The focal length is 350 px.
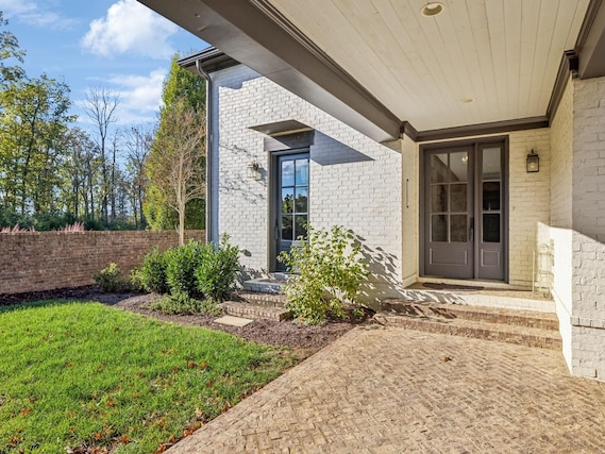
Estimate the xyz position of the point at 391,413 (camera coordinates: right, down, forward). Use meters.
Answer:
(0.65, 1.36, 2.56)

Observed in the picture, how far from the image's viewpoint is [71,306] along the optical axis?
5.86 meters

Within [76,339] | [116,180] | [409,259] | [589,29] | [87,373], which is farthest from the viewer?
[116,180]

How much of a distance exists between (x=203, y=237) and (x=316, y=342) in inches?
280

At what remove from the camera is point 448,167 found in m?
5.90

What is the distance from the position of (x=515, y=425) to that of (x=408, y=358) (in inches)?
48.8

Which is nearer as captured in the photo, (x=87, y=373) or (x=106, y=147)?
(x=87, y=373)

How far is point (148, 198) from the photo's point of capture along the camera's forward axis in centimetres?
1212

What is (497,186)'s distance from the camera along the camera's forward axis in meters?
5.57

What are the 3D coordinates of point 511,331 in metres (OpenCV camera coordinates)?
(2.39, 1.19, 3.96)

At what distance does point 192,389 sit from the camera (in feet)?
9.74

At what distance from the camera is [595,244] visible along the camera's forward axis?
2960 millimetres

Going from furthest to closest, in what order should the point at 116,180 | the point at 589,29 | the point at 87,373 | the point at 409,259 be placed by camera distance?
1. the point at 116,180
2. the point at 409,259
3. the point at 87,373
4. the point at 589,29

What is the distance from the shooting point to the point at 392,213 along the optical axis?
5271 mm

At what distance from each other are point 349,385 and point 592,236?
2455mm

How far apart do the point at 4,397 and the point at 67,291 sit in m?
5.02

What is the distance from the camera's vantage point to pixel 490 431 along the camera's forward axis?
231 centimetres

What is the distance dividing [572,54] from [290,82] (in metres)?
2.48

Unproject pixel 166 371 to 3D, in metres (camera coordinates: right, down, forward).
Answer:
(-1.28, 1.36, 3.33)

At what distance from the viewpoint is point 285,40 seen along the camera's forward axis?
2704mm

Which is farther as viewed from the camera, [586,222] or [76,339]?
[76,339]

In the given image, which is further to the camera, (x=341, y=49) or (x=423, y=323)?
(x=423, y=323)

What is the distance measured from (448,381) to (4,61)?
54.3 ft
